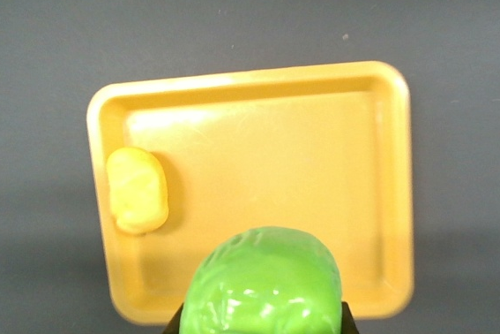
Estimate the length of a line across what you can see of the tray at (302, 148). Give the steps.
Actual size ≈ 32.3 cm
Edges: (97, 197), (410, 188)
Size in the image = sqrt((410 - 97)^2 + (197 - 188)^2) = 313 px
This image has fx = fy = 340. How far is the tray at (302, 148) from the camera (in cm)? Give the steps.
Distance = focal length * actual size / size in the image = 340 * 32.3 / 313 = 35.1 cm
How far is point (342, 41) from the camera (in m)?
0.36
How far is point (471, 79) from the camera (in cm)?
35.3
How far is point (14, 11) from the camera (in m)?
0.37
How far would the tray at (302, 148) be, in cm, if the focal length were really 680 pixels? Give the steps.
Distance = focal length * actual size / size in the image = 680 * 32.3 / 313 = 70.2 cm
